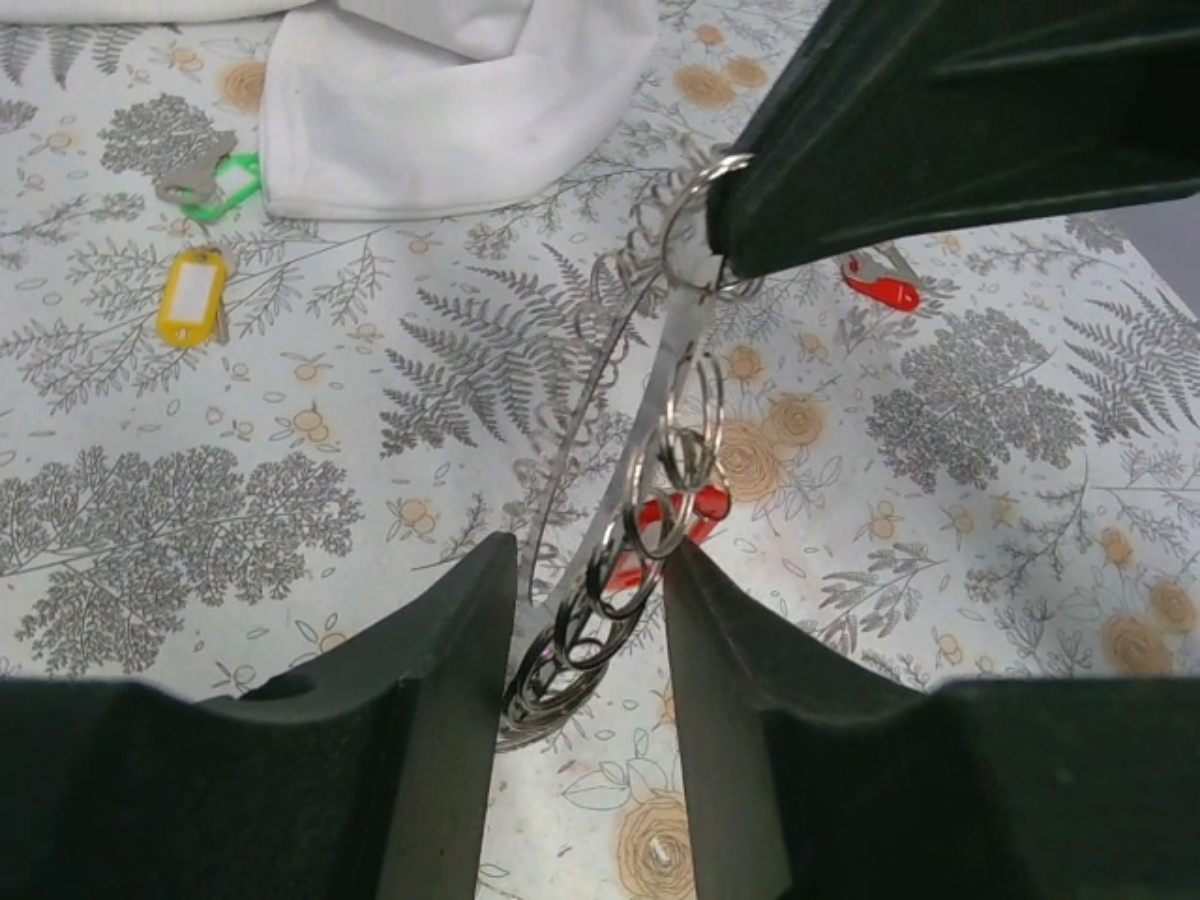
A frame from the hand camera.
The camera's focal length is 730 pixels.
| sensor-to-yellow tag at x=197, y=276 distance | 32.0cm |
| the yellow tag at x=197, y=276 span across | 2.3cm |
